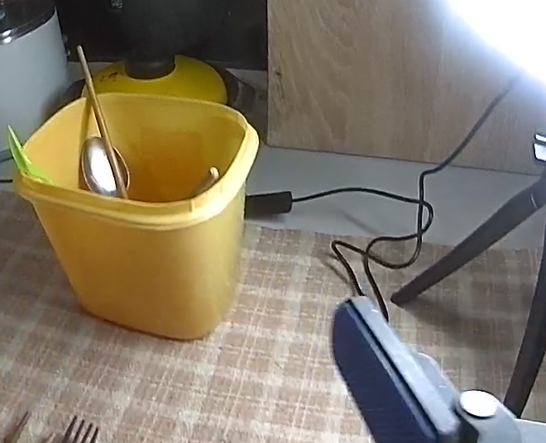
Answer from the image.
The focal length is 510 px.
Identify the one closer to the camera: pixel <393, 193> or pixel <419, 379>. pixel <419, 379>
Report the depth value at pixel <68, 326>. Answer in cm. 36.5 centimeters
Say how far pixel <419, 379> is from pixel <393, 193>. Answer in cm. 42.0 centimeters
Which one's nearer, pixel <351, 432> or pixel <461, 44>? pixel <351, 432>
I need the actual distance from pixel <135, 35> to pixel <351, 432>, not the on-screen one. Answer in cm. 54.3 centimeters
